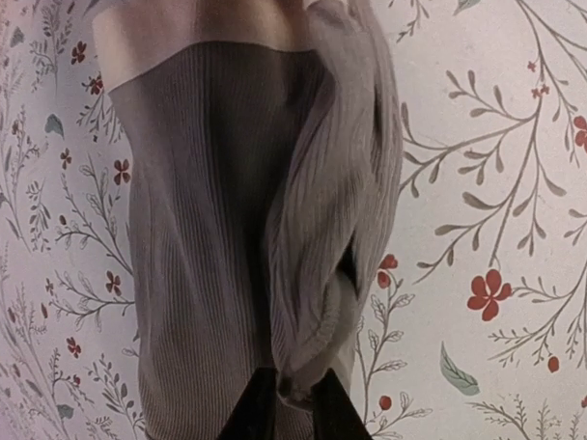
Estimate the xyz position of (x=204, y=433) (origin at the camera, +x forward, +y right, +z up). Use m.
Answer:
(0.146, -0.047, -0.114)

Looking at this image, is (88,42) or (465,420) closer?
(465,420)

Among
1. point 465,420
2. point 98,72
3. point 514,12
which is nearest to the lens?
point 514,12

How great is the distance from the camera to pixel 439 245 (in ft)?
0.376

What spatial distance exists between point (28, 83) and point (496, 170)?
29.9 centimetres

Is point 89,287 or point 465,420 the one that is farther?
point 89,287

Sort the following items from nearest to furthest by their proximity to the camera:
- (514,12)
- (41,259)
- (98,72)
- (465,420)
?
1. (514,12)
2. (465,420)
3. (98,72)
4. (41,259)

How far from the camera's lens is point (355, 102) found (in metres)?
0.105

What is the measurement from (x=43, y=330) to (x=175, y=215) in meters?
0.185

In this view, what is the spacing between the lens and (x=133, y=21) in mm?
128

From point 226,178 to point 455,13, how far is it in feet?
0.371

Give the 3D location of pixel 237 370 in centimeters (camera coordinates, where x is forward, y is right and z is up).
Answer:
(13.4, -2.5, -6.6)

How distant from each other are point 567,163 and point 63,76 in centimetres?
27.6

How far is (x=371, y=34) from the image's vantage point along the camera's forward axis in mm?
108

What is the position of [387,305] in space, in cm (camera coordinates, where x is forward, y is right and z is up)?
(12.2, 3.7, -3.3)

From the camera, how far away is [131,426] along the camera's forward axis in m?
0.177

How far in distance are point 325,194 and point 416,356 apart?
0.255ft

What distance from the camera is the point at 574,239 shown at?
0.097 m

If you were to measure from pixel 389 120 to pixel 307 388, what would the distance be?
91 mm

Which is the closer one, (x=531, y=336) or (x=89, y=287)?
(x=531, y=336)

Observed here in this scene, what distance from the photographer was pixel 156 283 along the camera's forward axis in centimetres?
14.3

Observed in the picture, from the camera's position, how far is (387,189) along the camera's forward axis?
11.5 cm

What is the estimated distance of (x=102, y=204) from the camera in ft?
0.524
